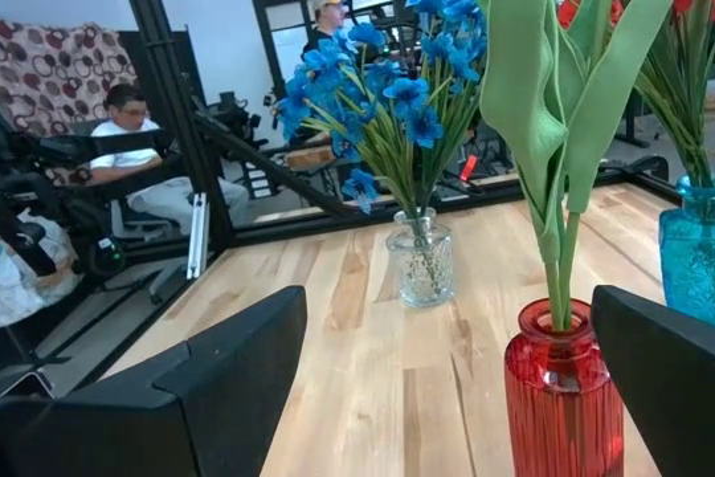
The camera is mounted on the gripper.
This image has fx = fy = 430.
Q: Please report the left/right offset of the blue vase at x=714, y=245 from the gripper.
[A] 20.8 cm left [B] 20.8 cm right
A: [B]
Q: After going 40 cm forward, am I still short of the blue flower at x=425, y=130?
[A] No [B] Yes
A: [A]
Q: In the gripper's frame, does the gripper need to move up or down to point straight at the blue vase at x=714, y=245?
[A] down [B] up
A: [A]
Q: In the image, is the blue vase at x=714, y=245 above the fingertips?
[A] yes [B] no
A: [A]
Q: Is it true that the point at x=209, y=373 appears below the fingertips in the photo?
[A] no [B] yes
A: [B]
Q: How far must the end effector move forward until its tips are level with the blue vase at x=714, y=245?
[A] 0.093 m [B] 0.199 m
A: [B]
